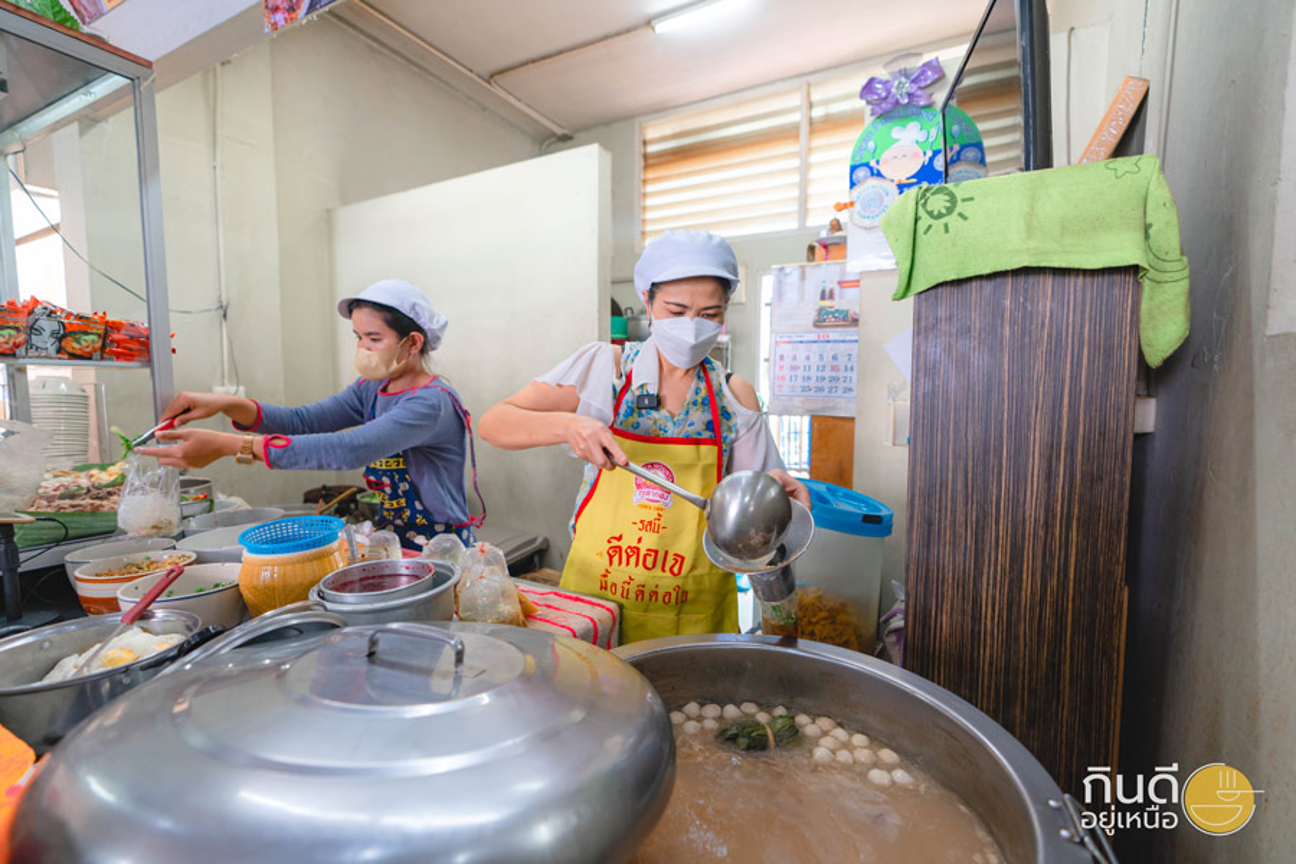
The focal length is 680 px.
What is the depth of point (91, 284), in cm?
233.8
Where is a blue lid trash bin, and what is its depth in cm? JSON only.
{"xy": [843, 568], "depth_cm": 177.9}
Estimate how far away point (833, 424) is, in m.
2.576
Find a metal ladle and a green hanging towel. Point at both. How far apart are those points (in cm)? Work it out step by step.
Metal ladle: at (738, 513), depth ≈ 110.1 cm
Green hanging towel: at (1051, 234), depth ≈ 111.6 cm
Gap across the image ≈ 69.0 cm
Depth gap = 111.6 - 110.1 = 1.5 cm
Total distance = sqrt(gap across the image^2 + depth gap^2) = sqrt(69.0^2 + 1.5^2) = 69.0 cm
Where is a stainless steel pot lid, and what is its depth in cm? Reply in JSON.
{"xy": [388, 702], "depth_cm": 56.9}
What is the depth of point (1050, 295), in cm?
114.0
